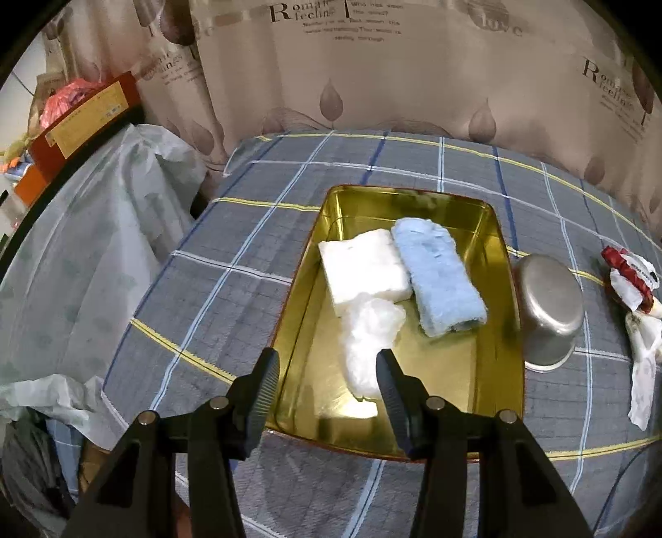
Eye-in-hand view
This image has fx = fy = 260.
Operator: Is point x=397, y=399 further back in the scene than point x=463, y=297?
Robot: No
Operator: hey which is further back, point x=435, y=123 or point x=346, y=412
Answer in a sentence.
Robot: Point x=435, y=123 is the more distant one.
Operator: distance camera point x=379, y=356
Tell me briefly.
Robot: 11.5 cm.
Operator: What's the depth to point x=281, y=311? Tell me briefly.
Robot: Around 17.9 cm.
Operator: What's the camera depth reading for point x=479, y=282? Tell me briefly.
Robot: Roughly 22.0 cm.
